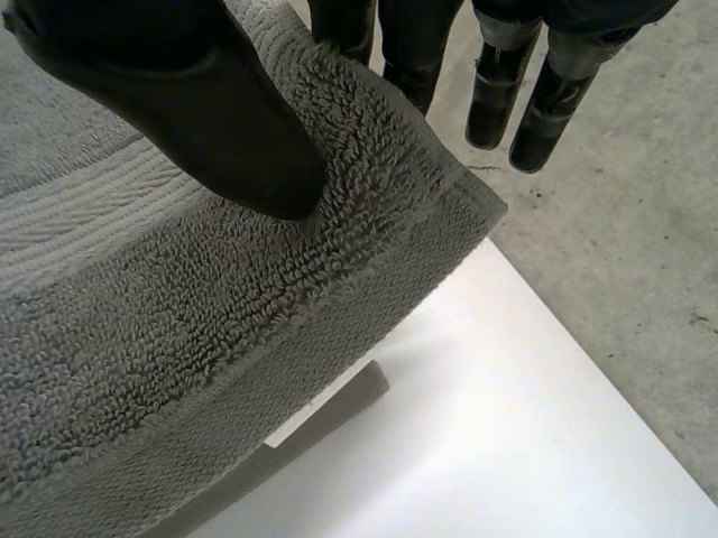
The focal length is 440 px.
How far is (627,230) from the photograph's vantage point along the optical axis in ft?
1.521

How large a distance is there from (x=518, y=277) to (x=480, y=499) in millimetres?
288

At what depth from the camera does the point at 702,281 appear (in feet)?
1.401

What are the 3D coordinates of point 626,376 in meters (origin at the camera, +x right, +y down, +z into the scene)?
(0.293, 0.120, 0.473)

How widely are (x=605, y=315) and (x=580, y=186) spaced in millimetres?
145

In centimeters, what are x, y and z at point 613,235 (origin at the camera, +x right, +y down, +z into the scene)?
(27.8, -3.2, 47.3)

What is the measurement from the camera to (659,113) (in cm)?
44.1

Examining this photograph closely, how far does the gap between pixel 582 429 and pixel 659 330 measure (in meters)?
0.148

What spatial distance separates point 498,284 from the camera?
19.10 inches

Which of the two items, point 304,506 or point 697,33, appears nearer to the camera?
point 304,506

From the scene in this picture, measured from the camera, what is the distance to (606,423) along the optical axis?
1.379 feet

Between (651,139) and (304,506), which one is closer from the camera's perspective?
(304,506)

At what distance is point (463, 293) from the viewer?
43.3 cm

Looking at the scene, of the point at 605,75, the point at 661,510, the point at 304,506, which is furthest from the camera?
the point at 605,75

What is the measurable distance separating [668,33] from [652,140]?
0.340 feet

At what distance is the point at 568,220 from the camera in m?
0.500

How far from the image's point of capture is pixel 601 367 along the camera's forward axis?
1.597ft

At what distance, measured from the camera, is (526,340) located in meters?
0.438

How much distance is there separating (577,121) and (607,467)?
1.161ft

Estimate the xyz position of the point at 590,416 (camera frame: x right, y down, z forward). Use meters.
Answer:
(0.222, 0.142, 0.413)

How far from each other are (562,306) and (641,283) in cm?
8.3

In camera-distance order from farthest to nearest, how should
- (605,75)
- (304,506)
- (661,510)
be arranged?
(605,75), (661,510), (304,506)

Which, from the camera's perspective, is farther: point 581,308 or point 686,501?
point 581,308
